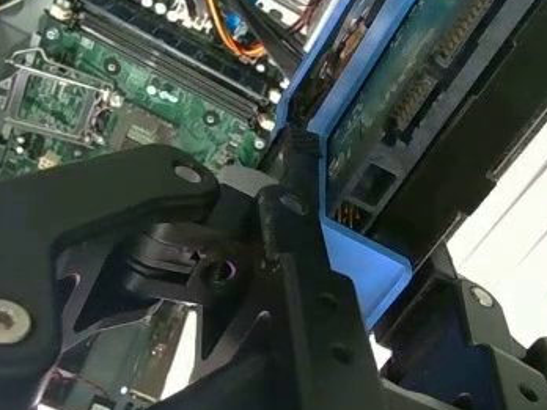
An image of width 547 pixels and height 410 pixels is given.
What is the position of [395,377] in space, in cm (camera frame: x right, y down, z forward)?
(2.5, 3.5, 12.3)

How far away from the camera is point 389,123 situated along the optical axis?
0.393 feet

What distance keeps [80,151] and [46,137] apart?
26 mm

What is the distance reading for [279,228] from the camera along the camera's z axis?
4.16 inches

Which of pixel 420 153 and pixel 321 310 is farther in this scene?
pixel 420 153

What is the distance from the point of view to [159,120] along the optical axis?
0.450 metres

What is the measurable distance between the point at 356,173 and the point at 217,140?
0.338 metres

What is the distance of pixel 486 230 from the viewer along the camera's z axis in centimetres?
49.2

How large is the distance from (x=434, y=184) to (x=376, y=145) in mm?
14

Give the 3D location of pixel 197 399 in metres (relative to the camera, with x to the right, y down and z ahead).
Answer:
(-0.009, 0.023, 0.073)

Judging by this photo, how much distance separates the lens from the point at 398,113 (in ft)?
0.388

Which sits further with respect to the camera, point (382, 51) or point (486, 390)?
point (382, 51)

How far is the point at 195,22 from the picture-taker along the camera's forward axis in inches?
15.47

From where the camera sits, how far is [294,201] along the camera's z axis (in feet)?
0.380

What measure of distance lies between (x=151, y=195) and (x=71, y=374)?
1.134ft

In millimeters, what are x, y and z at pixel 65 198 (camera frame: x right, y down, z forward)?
(-29, -1, 90)

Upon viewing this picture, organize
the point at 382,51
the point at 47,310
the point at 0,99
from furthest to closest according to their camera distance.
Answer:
the point at 0,99, the point at 382,51, the point at 47,310

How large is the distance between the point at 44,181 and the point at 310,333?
0.044 metres

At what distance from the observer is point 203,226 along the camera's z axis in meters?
0.112

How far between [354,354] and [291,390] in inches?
0.46

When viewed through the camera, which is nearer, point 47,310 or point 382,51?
point 47,310

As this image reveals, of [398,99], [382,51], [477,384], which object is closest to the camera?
[477,384]

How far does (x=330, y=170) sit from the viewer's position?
0.457ft
